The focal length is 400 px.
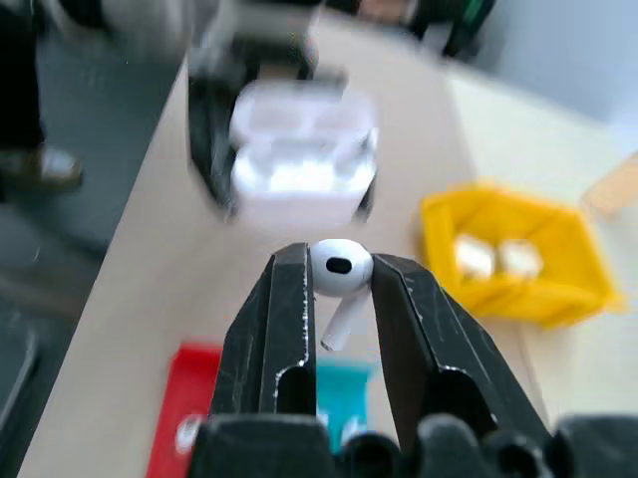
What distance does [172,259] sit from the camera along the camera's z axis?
1.049 feet

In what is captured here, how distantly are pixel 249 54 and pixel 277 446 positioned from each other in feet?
0.550

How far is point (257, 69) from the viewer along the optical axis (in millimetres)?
177

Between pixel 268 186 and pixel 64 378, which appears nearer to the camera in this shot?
pixel 268 186

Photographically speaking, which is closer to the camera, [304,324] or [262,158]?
[304,324]

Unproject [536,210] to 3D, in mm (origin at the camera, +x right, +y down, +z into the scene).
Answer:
(229, -29, 402)

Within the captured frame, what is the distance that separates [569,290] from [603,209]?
30.7 centimetres

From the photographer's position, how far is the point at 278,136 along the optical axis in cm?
14.2

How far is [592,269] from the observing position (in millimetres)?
377

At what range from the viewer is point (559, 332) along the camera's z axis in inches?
16.47

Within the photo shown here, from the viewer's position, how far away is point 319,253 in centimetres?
9.7

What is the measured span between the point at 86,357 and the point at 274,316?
0.822 ft

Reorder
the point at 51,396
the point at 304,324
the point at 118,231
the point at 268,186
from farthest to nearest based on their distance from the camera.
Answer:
the point at 118,231
the point at 51,396
the point at 268,186
the point at 304,324

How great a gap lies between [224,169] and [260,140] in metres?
0.020

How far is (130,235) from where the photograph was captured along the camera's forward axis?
1.047 feet

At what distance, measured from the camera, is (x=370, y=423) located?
289 mm

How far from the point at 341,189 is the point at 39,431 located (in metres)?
0.233

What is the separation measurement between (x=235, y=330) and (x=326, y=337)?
5.8cm

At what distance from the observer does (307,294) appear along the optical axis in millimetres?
71

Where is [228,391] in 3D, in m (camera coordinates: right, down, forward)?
(-0.012, 0.022, 0.056)

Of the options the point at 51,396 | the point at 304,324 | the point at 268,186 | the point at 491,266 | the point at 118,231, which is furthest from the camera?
the point at 491,266

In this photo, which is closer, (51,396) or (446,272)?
(51,396)

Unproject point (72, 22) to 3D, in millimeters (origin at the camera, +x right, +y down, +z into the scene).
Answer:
(-165, -148, 267)
